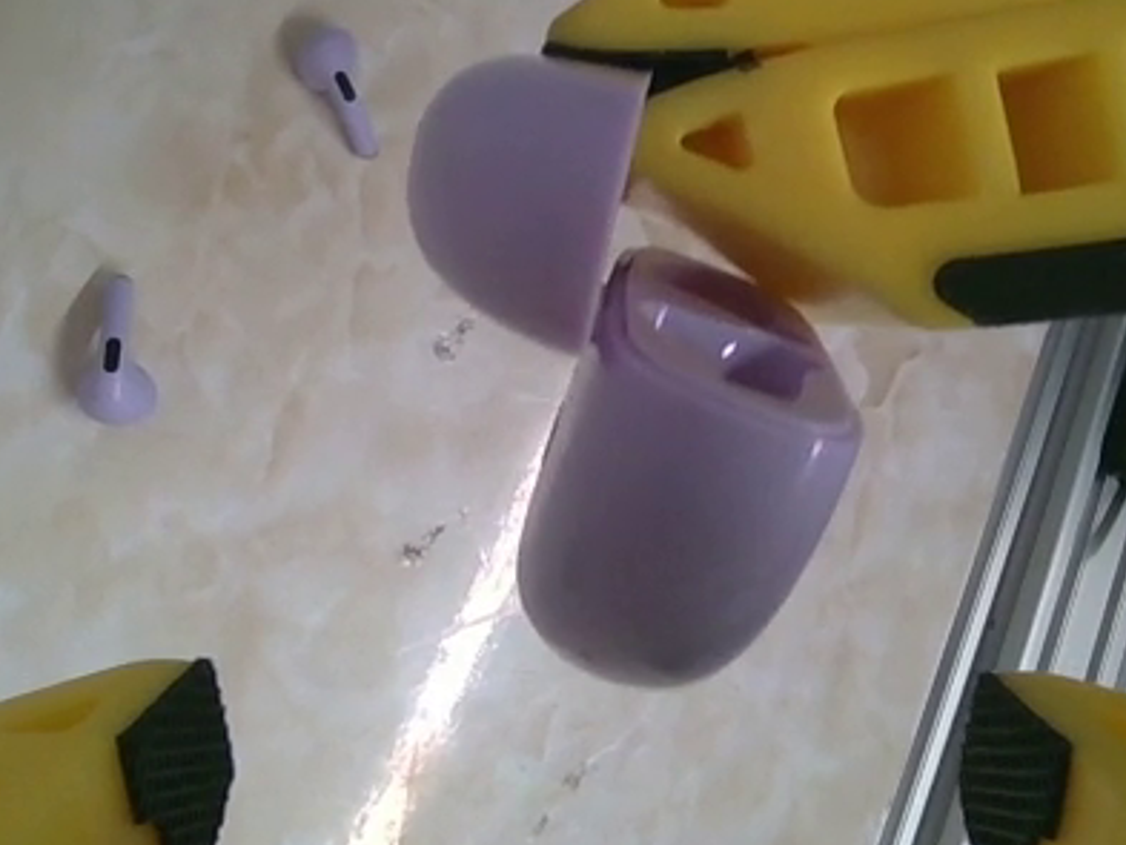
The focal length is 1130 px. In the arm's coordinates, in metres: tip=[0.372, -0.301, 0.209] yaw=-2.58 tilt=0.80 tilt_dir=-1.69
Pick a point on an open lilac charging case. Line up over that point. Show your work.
Open lilac charging case: at (680, 476)
Going straight down, the gripper lands at: (134, 555)
Gap right in the picture: about -0.005 m, ignoring height (the point only appears right of the landing spot because of the viewpoint)
Gap up in the picture: about 0.021 m
Picture right, in the arm's axes = (cos(yaw), sin(yaw)) = (cos(-2.58), sin(-2.58)) = (-0.846, -0.533)
Picture up, in the arm's axes = (-sin(yaw), cos(yaw)) = (0.533, -0.846)
Move = gap right * picture right + gap up * picture up = -0.005 * (-0.846, -0.533) + 0.021 * (0.533, -0.846) = (0.015, -0.015) m
Goal = tip + move = (0.372, -0.301) + (0.015, -0.015) = (0.387, -0.316) m
Distance to move = sqrt(0.015^2 + (-0.015)^2) = 0.021 m
Already lined up (within 0.02 m)? 0.021 >= 0.02, so no
